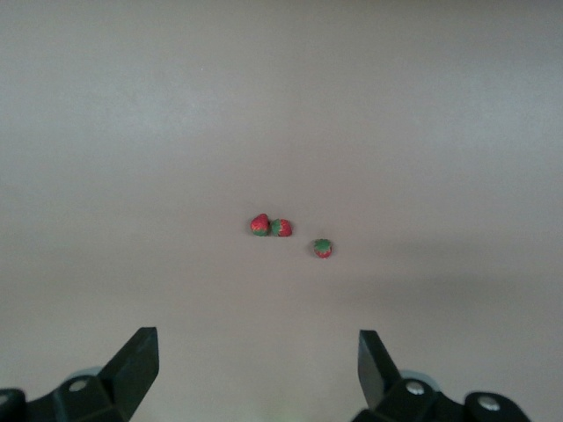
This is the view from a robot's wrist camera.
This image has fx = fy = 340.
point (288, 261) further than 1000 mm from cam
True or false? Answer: False.
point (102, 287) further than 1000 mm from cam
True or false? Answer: False.
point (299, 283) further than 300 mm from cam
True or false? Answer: True.
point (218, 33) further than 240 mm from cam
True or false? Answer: True.
